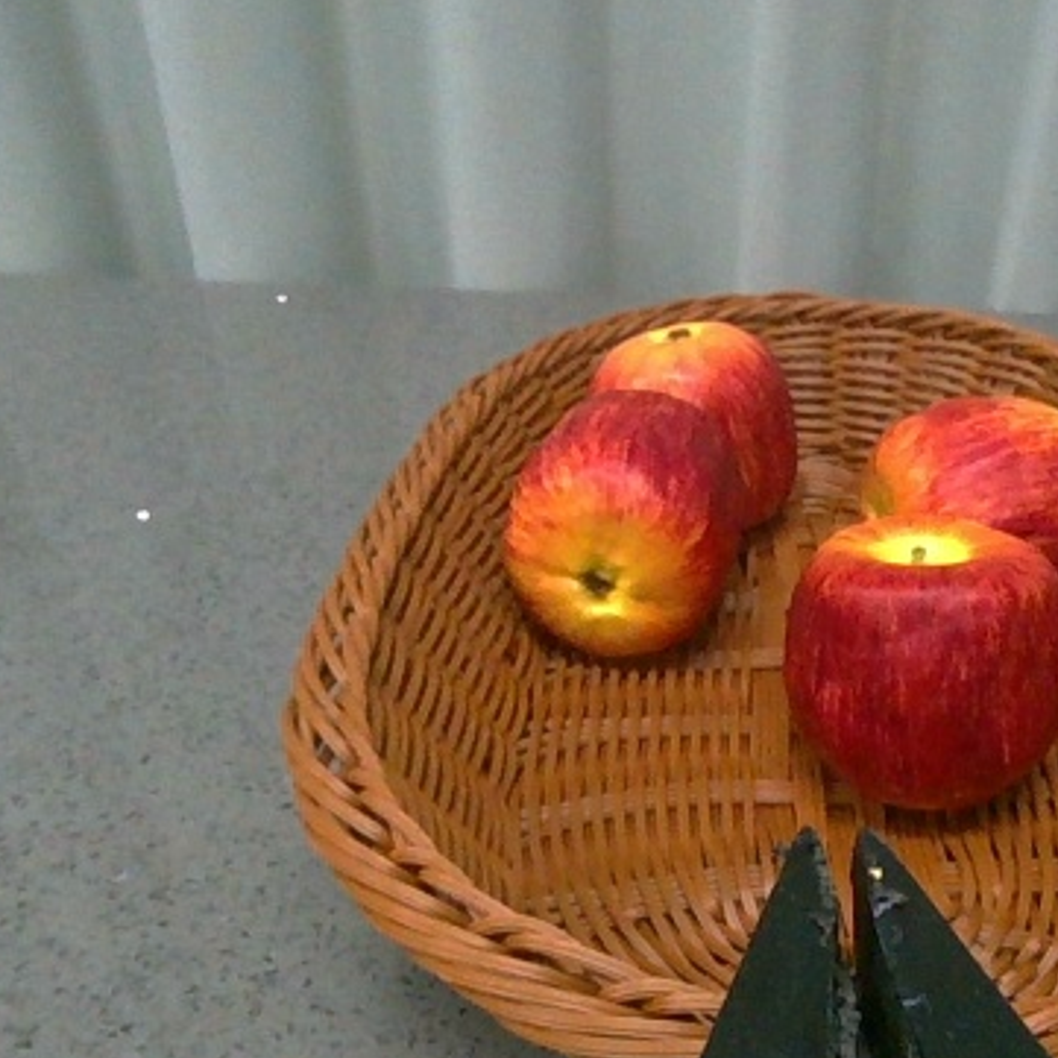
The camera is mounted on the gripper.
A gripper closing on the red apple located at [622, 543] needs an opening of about 0.063 meters.
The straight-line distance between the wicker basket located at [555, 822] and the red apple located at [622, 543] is 0.074 meters.
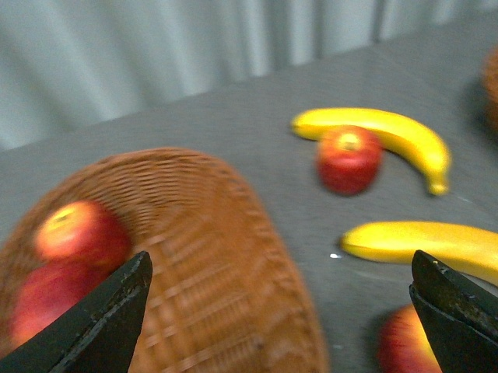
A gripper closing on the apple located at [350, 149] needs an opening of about 0.062 meters.
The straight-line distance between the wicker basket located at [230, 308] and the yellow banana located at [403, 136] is 0.267 meters.
